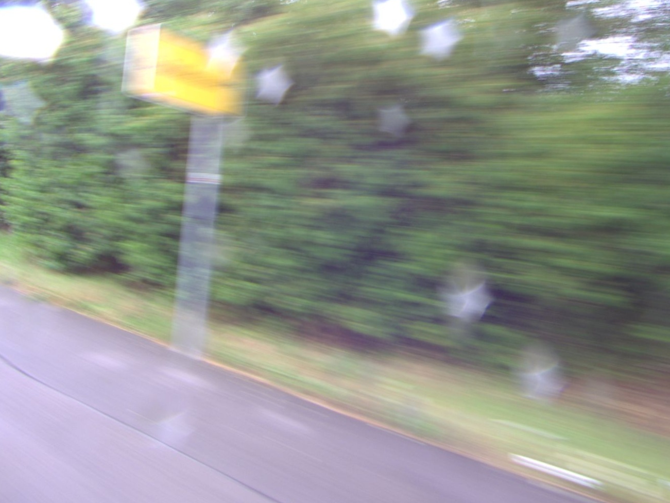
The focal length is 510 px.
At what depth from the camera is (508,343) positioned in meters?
5.07

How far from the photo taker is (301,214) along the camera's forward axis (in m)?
5.24

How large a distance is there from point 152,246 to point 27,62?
13.1 feet

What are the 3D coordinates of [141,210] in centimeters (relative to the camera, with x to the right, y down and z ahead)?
(-271, -55, 741)

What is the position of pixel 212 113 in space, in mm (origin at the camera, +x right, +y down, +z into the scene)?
(-1181, -1295, 5078)

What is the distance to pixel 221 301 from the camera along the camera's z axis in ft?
20.1

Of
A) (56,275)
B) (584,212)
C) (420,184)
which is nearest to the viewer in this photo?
(584,212)

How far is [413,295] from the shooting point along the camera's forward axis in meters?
5.02

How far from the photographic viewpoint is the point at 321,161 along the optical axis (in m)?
5.24

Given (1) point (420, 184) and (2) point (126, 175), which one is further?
(2) point (126, 175)

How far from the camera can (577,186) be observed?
4.11 metres

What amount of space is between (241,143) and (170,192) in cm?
145

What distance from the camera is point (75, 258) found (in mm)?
7714

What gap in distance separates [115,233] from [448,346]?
16.5ft

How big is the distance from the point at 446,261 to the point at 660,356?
2.07 m

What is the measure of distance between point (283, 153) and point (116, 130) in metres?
3.03

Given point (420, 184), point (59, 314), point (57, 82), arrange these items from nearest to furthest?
point (420, 184) < point (59, 314) < point (57, 82)

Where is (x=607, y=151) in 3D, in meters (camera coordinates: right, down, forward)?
(2.19, -0.77, 3.94)

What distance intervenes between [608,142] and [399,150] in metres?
1.90

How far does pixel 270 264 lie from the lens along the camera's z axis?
18.0 ft

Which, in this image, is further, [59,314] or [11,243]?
[11,243]

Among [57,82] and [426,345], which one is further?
[57,82]

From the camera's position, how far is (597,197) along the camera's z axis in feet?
13.2
